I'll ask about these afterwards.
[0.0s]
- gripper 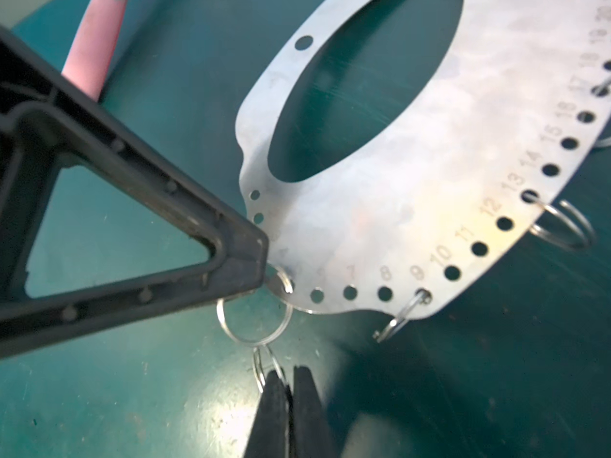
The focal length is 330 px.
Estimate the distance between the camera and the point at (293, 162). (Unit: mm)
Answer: 150 millimeters
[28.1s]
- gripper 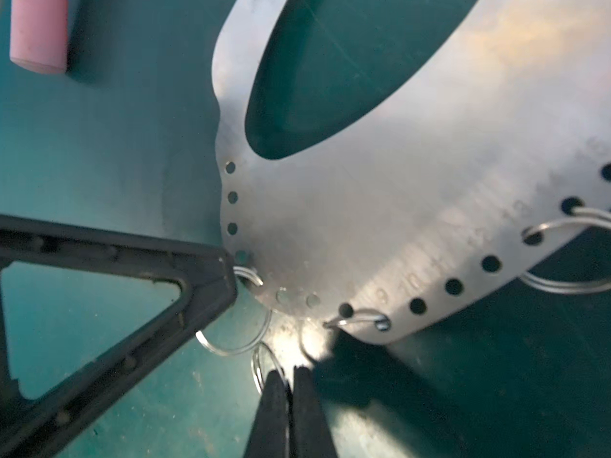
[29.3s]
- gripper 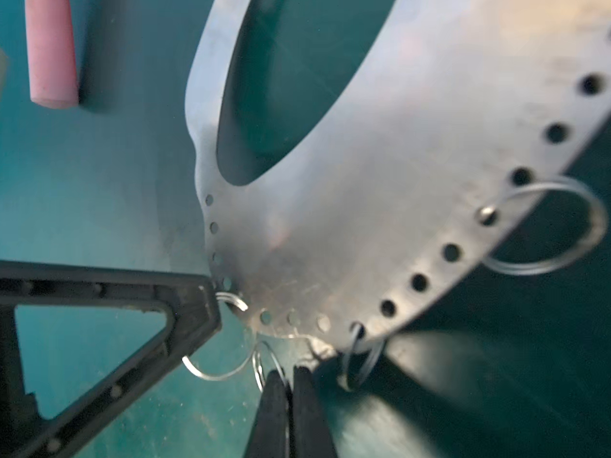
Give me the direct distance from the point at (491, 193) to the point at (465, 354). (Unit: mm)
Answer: 40 millimeters
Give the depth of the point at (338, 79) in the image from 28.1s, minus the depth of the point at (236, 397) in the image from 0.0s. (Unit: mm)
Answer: -37 millimeters
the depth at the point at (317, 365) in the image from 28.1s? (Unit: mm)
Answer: 117 millimeters
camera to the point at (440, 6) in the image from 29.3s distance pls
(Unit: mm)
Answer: 74 millimeters
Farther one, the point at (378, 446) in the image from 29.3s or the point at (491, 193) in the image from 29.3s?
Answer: The point at (378, 446) in the image from 29.3s
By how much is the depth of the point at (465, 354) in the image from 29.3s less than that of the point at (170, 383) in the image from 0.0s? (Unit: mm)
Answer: 65 millimeters
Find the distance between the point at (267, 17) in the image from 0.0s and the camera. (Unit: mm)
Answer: 174 millimeters
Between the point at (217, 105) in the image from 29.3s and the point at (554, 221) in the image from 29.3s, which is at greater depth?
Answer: The point at (217, 105) in the image from 29.3s
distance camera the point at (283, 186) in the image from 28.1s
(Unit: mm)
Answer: 112 millimeters
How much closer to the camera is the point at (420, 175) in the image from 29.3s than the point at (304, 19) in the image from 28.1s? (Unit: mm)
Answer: 24 millimeters
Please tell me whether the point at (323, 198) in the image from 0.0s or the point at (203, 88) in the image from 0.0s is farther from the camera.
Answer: The point at (203, 88) in the image from 0.0s
